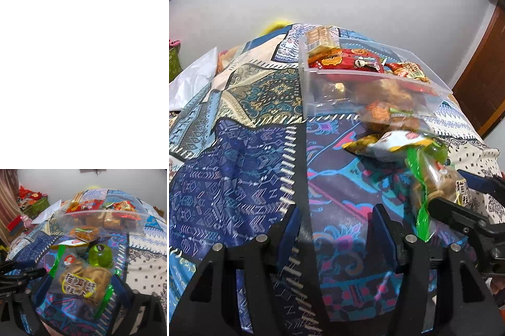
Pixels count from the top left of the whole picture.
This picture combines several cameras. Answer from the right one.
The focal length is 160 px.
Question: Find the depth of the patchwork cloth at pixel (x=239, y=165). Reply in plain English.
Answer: Approximately 14.3 centimeters.

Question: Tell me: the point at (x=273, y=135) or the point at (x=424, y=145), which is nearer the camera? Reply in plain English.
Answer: The point at (x=424, y=145).

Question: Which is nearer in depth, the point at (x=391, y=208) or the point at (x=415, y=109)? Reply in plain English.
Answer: The point at (x=391, y=208) is closest.

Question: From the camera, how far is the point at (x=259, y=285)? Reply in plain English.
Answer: Somewhere near 4.4 centimeters.

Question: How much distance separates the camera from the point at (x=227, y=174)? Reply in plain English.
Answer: 12.8 centimeters.

